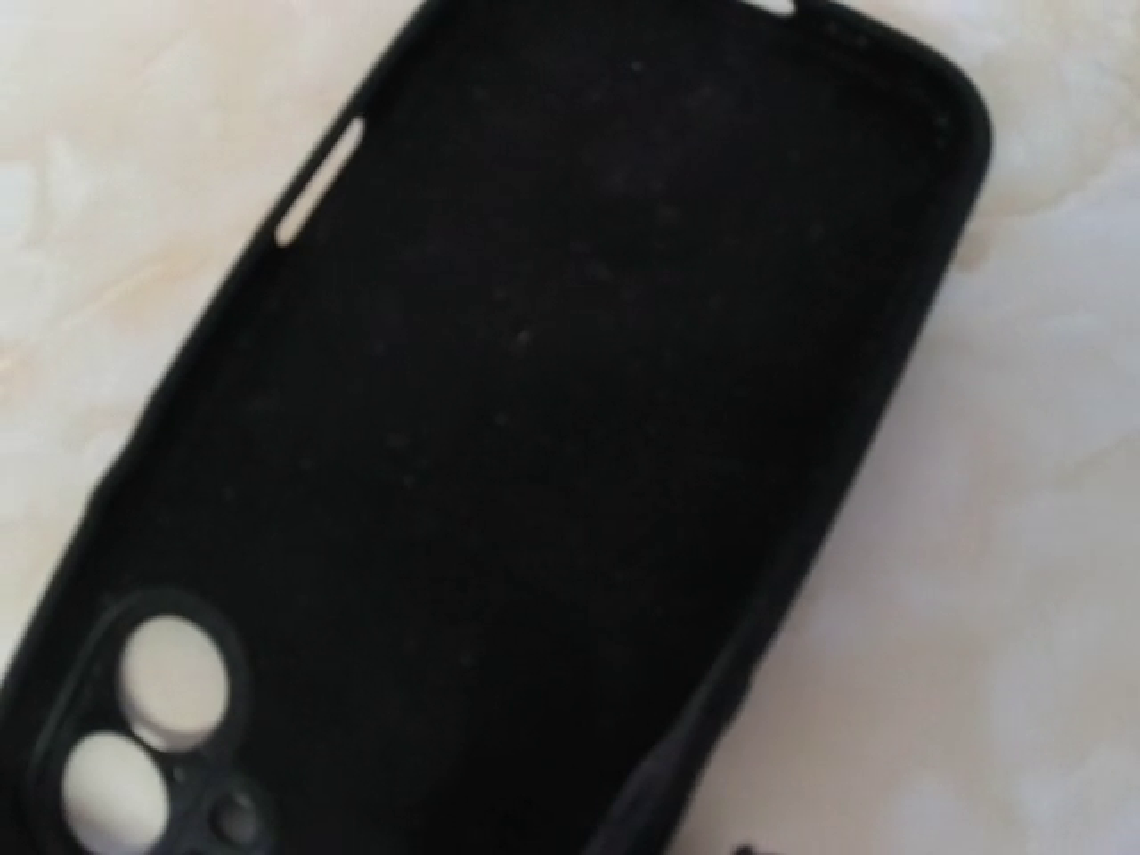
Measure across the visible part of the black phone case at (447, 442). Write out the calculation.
Real size: about 8.2 cm
Opposite edges: (204, 320), (783, 610)
Size in the image = sqrt((783 - 204)^2 + (610 - 320)^2) = 648 px
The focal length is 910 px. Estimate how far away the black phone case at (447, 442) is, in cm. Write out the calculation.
Depth = focal length * real size / size in the image = 910 * 8.2 / 648 = 11.5 cm
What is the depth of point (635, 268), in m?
0.11
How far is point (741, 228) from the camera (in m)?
0.11
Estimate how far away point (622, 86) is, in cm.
11.5
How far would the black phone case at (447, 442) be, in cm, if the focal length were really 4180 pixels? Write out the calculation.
Depth = focal length * real size / size in the image = 4180 * 8.2 / 648 = 52.9 cm
